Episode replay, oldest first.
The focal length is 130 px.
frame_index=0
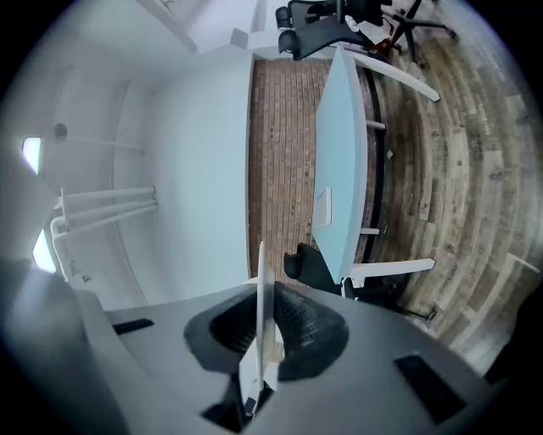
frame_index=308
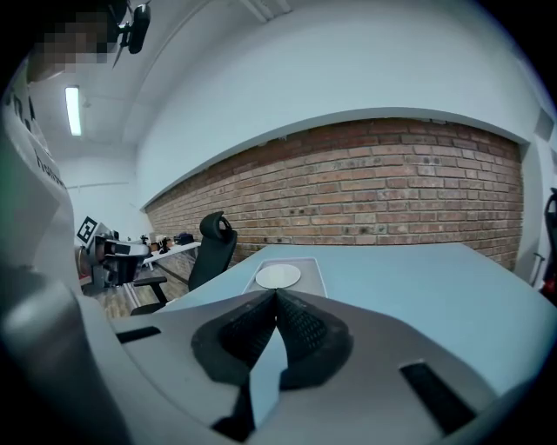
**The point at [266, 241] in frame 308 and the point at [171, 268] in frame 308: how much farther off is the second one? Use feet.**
4.1 ft

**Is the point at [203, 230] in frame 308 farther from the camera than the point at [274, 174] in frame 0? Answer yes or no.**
no

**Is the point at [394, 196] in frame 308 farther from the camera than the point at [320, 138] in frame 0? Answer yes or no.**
no

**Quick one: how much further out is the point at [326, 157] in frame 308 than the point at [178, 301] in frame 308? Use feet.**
1.0 ft

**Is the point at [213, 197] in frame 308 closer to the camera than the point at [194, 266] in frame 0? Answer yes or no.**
yes

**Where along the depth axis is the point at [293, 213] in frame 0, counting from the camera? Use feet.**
4.3 ft

